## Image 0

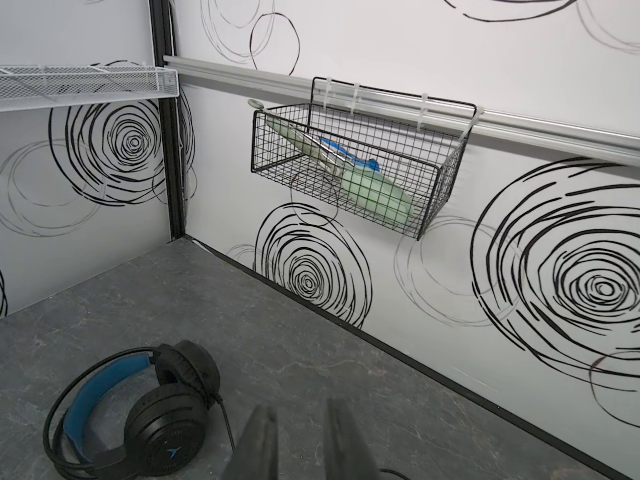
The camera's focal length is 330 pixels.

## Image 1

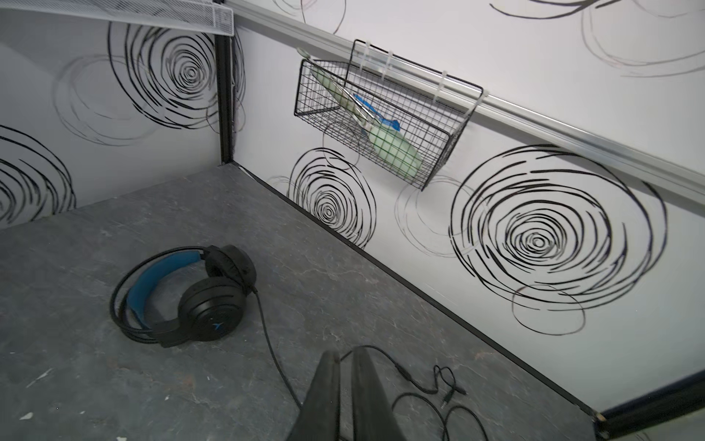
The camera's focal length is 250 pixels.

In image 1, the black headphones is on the left.
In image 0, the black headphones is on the left.
